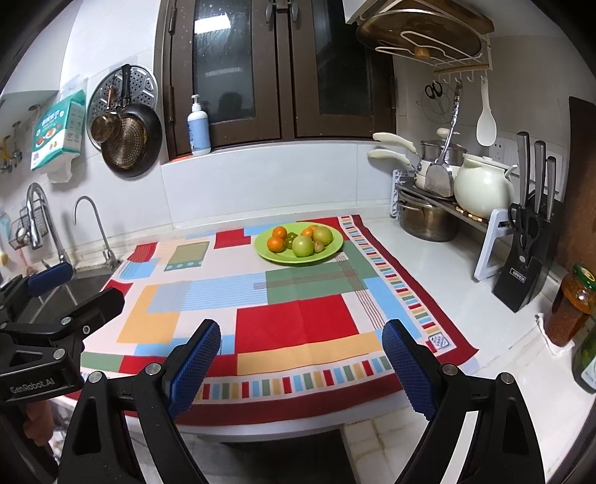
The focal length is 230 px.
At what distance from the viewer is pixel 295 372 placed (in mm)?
274

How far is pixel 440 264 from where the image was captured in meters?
0.474

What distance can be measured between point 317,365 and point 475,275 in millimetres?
379

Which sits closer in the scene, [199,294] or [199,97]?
[199,294]

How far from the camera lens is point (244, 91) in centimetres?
55.2

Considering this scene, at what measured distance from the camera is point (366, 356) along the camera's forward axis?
0.947 ft

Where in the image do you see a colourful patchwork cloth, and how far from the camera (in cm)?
(298, 320), 35.9 cm

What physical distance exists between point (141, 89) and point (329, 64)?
1.907ft

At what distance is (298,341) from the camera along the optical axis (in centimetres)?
32.1

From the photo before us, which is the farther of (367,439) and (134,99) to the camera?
(134,99)

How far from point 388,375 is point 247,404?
0.183 metres

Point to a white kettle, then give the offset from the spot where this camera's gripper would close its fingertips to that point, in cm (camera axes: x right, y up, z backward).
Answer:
[484, 186], offset (37.4, 17.8, -21.3)

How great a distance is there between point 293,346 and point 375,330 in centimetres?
12.8

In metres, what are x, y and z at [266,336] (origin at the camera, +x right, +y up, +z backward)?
(-0.053, -0.123, -0.333)

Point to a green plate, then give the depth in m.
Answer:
(335, 244), 0.543 m

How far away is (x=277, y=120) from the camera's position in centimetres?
61.1

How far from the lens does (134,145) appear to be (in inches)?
17.96

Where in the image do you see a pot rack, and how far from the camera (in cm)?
[447, 204], 46.8 cm

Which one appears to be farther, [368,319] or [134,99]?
[134,99]

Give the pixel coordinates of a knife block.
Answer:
(525, 261)

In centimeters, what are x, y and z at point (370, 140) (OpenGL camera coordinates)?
(23.3, 38.7, -68.0)

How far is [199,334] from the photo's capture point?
0.092 m
